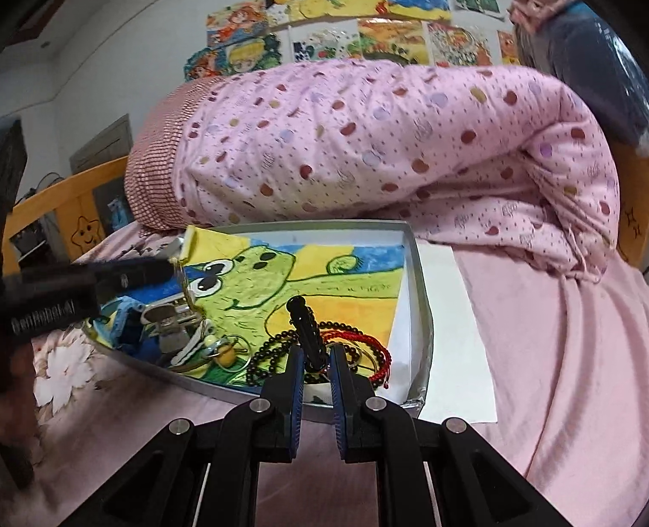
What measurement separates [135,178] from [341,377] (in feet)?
1.838

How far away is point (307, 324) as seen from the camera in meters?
0.139

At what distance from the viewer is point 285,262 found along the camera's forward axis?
324 mm

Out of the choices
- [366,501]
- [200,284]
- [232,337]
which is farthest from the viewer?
[200,284]

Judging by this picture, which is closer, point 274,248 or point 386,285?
point 386,285

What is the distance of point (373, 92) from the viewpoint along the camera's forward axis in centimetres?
27.0

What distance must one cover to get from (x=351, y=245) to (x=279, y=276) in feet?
0.324

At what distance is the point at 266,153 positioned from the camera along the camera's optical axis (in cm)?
31.4

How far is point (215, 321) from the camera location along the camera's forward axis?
0.787ft

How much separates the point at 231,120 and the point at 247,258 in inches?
9.38

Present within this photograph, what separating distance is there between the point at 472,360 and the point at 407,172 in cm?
20.6

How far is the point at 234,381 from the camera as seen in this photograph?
174 mm

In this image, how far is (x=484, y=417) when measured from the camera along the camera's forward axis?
0.123m

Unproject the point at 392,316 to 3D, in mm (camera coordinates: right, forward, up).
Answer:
(60, 222, -46)

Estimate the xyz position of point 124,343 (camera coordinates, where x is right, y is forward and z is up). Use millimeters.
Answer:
(-193, 190, -73)

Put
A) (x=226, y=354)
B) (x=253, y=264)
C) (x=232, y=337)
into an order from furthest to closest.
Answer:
(x=253, y=264) > (x=232, y=337) > (x=226, y=354)

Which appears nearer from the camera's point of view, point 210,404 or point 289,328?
point 210,404

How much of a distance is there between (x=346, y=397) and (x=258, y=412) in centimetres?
3.1

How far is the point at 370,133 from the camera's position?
26.1cm

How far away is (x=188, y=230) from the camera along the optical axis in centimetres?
37.3

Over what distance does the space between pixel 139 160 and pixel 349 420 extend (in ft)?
1.963

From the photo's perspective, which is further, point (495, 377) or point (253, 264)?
point (253, 264)

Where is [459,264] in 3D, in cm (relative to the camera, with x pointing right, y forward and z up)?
(16.2, 28.7, 0.2)
